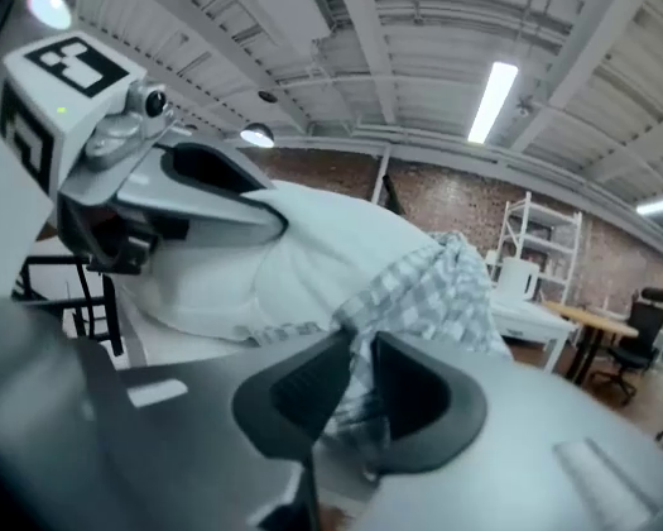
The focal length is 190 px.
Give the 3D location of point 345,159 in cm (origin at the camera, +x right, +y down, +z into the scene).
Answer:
(21.4, -193.9, 319.1)

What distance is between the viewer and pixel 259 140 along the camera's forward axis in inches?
98.60

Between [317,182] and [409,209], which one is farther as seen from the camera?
[317,182]

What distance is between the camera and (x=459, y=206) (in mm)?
2449

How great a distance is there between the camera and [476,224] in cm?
235.9

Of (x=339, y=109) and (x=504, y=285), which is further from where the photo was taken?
(x=339, y=109)

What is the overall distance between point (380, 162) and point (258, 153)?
3085 millimetres

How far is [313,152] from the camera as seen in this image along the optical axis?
11.382ft

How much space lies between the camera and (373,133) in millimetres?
2587

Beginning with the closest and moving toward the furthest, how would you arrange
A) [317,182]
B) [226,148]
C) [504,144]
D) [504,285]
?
[226,148]
[504,285]
[504,144]
[317,182]

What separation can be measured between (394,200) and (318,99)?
9.799 ft

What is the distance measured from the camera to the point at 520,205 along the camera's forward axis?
1.721 metres

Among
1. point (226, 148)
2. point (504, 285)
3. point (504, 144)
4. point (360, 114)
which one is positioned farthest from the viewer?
point (360, 114)

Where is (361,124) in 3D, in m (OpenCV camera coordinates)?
(0.416, -2.213, 2.500)

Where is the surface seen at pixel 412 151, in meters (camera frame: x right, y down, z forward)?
(1.306, -1.895, 2.629)

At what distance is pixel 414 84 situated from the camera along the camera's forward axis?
1607 mm

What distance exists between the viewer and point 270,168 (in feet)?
13.000

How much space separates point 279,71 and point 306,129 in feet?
4.576

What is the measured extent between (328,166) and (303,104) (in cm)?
128.8

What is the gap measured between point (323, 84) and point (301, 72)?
597 millimetres

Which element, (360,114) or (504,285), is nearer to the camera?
(504,285)

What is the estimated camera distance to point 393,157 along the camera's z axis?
9.162 ft

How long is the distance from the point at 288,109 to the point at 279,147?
1.108 meters
